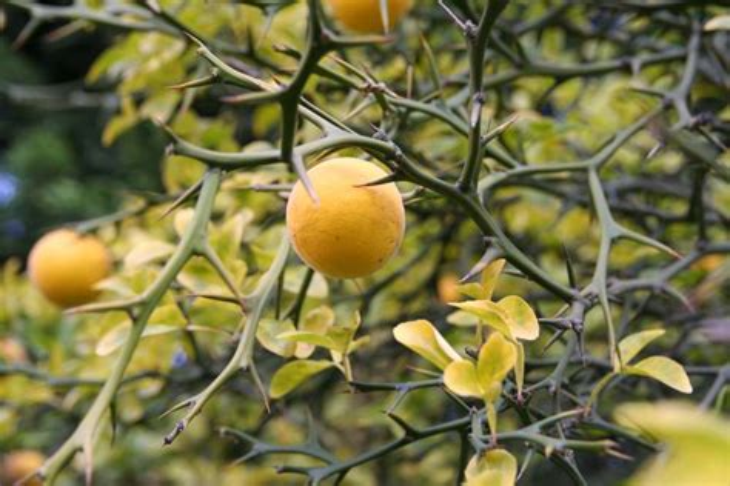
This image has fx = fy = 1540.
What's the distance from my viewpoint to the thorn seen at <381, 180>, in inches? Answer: 21.3 inches
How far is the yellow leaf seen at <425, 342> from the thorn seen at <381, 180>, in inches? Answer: 2.3 inches
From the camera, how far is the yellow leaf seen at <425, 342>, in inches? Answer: 21.2 inches
